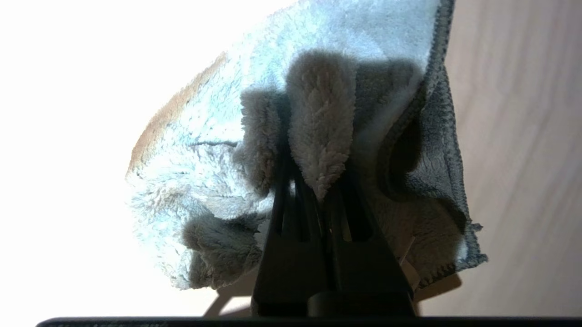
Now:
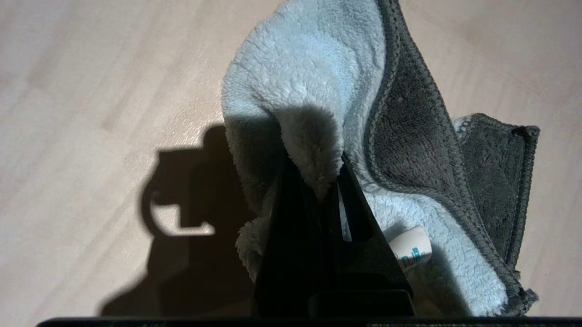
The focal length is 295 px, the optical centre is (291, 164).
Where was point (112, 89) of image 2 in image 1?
out of view
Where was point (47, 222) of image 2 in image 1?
out of view
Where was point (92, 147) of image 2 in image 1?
out of view
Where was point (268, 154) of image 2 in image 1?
moved
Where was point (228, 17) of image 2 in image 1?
out of view
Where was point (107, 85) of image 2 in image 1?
out of view
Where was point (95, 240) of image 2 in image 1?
out of view
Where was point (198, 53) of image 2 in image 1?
out of view
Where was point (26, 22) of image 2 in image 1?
out of view
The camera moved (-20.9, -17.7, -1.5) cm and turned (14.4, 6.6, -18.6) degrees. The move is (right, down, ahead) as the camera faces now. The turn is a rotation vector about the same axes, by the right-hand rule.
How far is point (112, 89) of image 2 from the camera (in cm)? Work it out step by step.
Same point in image 1: out of view, so can't triangulate
Depth ≈ 16.9 cm
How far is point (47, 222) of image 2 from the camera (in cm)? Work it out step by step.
Same point in image 1: out of view, so can't triangulate
Depth ≈ 16.1 cm
